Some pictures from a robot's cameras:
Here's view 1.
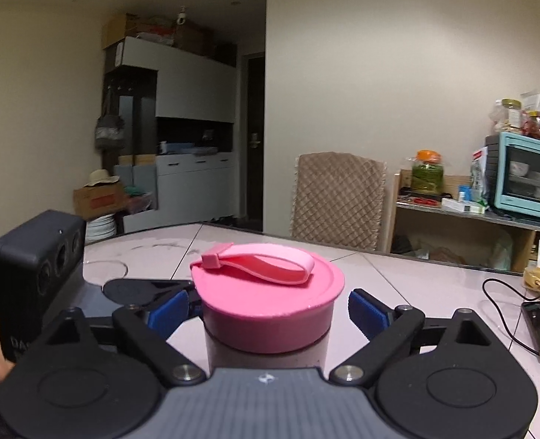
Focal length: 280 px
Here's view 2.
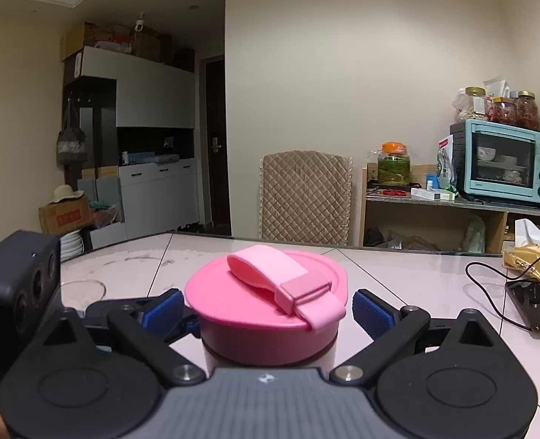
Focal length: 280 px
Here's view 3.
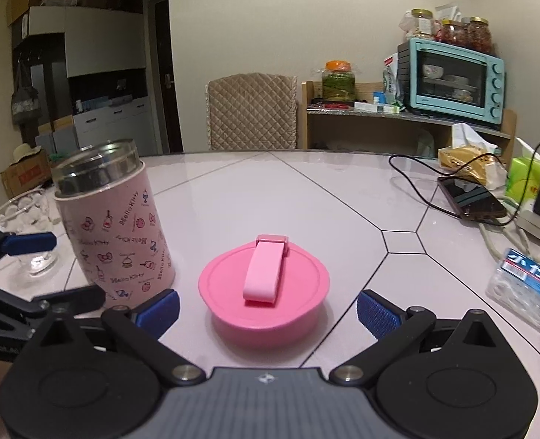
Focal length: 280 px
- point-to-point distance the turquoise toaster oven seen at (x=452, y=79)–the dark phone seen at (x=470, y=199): 0.87 meters
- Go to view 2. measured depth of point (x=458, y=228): 1.08 meters
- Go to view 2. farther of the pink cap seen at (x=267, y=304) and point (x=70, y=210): point (x=70, y=210)
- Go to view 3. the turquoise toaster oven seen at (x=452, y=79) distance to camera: 0.83 meters
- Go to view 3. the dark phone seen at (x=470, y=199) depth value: 0.32 meters
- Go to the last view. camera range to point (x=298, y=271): 0.20 meters
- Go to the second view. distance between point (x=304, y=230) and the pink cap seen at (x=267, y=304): 1.16 meters
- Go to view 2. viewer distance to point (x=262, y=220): 1.32 meters
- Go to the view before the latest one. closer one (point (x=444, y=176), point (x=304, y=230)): point (x=444, y=176)
